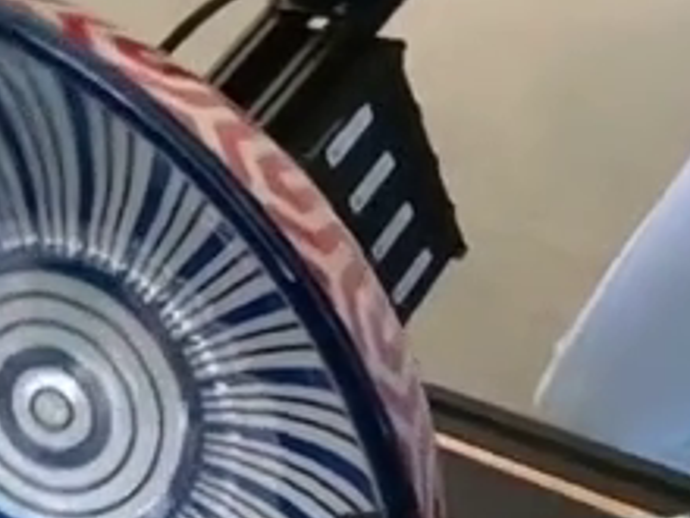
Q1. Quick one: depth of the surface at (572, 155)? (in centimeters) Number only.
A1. 162.4

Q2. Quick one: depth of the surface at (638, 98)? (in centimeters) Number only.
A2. 166.6

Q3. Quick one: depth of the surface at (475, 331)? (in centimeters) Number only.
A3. 144.4

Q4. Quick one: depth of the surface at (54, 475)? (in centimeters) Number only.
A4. 13.7

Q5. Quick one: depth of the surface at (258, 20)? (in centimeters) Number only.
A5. 63.6

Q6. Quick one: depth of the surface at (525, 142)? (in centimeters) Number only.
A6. 168.1

